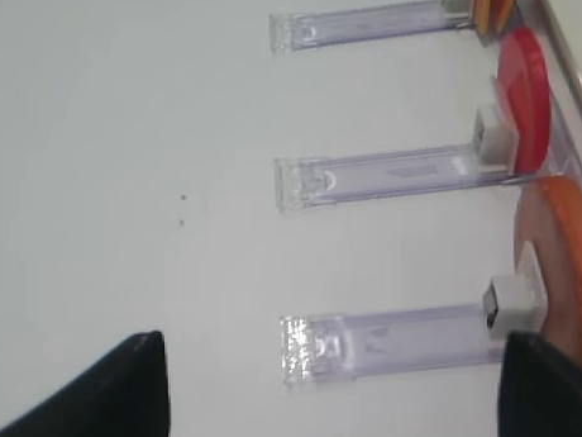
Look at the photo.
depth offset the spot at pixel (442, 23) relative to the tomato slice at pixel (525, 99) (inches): 5.5
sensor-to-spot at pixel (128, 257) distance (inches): 15.2
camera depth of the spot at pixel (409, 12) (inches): 18.9
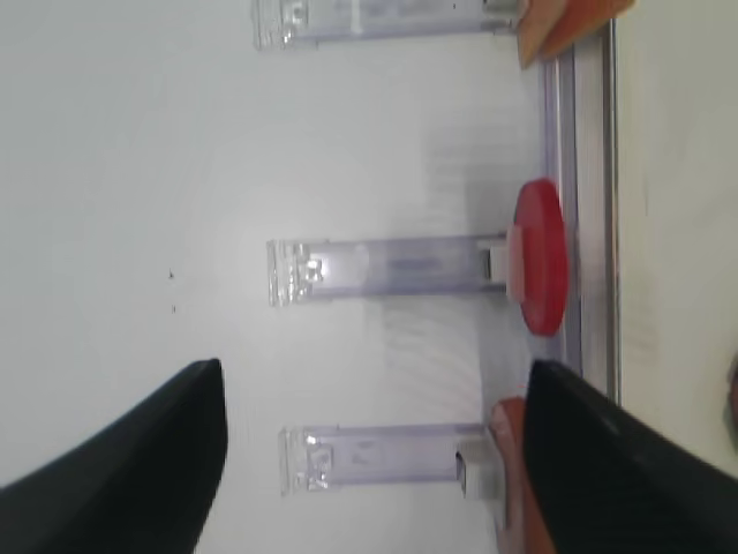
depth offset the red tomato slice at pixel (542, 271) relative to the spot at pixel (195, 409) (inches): 6.7
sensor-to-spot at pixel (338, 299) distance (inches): 13.7
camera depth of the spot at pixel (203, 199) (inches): 13.6
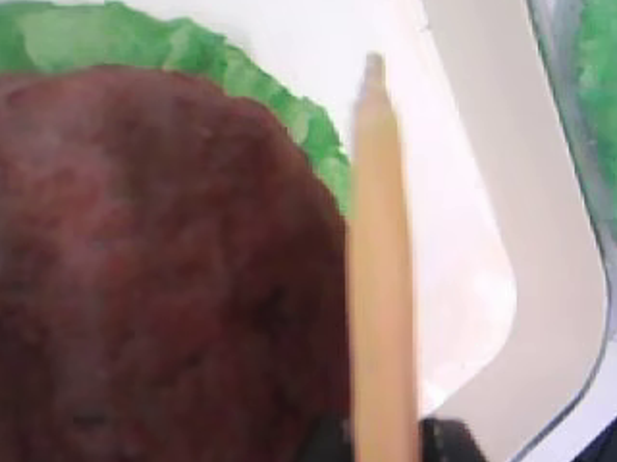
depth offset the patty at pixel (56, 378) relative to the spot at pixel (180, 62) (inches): -1.0
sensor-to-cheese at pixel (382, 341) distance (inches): 3.5
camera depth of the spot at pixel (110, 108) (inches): 5.4
